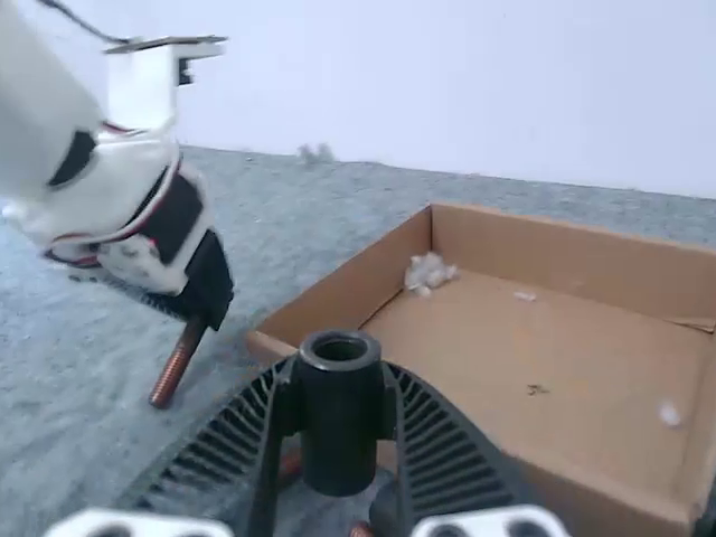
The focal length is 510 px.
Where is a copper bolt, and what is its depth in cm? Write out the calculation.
Location: (195, 329)
Opposite edges: (155, 407), (199, 319)
Apparent size = sqrt((199 - 155)^2 + (407 - 319)^2) = 98 px
Physical size: about 5.4 cm
Distance = focal length * physical size / apparent size = 510 * 5.4 / 98 = 28.1 cm
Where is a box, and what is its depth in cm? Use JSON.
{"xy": [565, 375], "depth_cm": 28.4}
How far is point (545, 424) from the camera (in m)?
0.257
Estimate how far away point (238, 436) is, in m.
0.094
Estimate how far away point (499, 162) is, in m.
0.535
